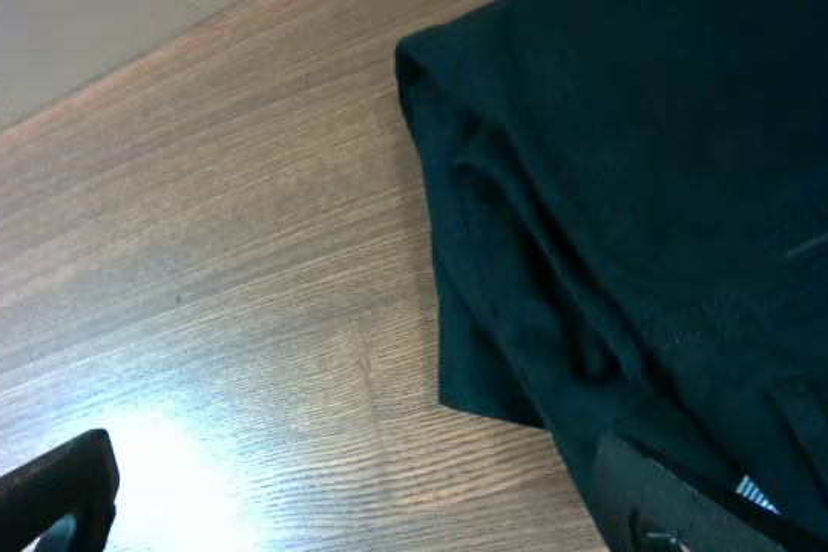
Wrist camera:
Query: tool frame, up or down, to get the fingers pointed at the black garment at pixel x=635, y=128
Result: Up
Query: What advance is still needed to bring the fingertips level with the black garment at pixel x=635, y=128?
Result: Approx. 5.2in
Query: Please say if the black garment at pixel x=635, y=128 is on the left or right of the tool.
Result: Right
